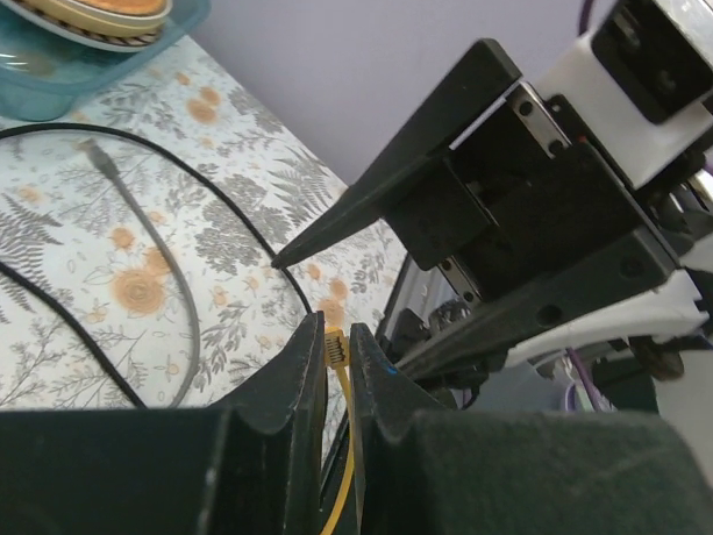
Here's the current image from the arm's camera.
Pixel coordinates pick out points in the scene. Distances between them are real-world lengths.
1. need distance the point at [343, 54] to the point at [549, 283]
56.0 cm.
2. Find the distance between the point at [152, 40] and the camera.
51.9 cm.
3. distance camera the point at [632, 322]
44.8 cm.
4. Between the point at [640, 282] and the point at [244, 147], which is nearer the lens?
The point at [640, 282].
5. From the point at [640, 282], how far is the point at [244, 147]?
52.4 cm.
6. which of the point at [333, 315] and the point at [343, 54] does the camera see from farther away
The point at [343, 54].
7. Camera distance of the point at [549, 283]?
17.5 cm.
